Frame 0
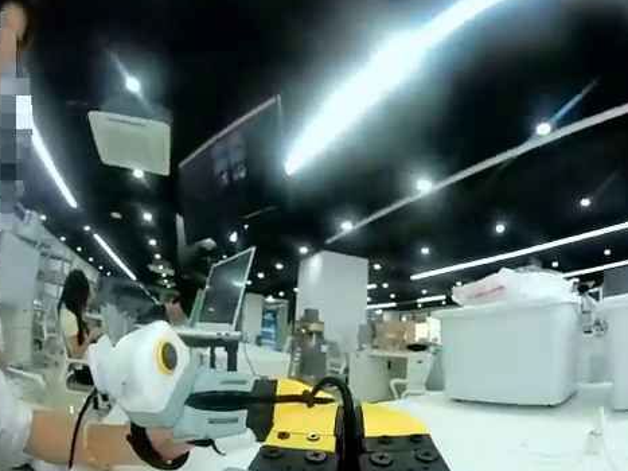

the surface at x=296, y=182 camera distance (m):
3.84
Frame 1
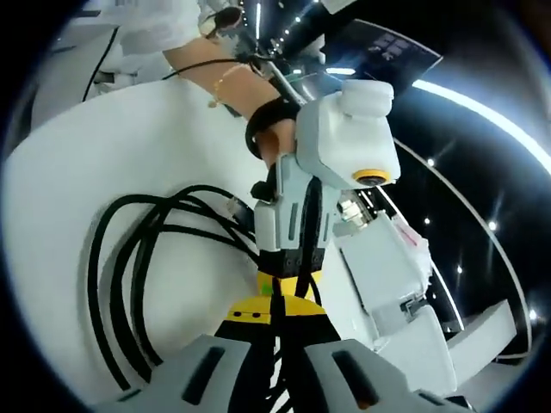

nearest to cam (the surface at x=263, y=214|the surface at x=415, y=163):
surface at x=263, y=214
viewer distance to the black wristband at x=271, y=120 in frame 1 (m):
0.14
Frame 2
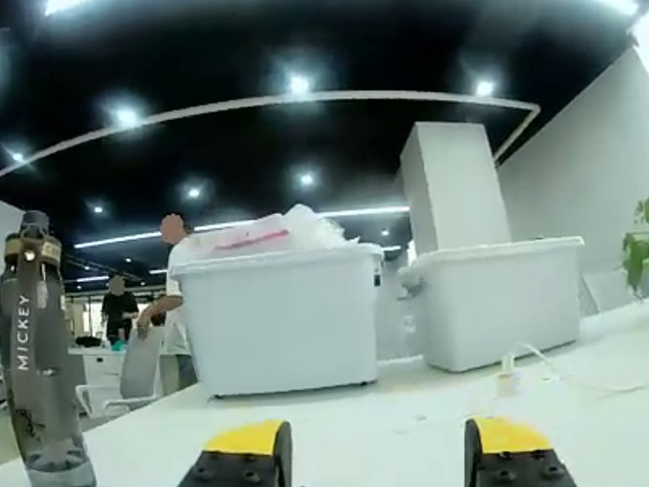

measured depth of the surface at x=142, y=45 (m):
2.10
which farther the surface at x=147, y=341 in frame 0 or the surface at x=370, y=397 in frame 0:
surface at x=370, y=397 in frame 0
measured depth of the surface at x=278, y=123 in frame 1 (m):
0.14
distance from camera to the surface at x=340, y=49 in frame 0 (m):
1.83
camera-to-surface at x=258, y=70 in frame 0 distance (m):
2.07
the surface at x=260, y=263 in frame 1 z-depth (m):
0.14
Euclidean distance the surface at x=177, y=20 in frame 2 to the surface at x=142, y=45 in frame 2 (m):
0.39
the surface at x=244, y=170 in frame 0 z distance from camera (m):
0.88
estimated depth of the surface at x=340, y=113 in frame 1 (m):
0.11
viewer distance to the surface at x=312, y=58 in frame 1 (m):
1.19
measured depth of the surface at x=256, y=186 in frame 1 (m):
0.17
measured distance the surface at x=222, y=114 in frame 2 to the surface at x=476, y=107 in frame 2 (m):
2.59
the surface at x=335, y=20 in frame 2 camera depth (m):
2.13
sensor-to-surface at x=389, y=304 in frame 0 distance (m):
5.37
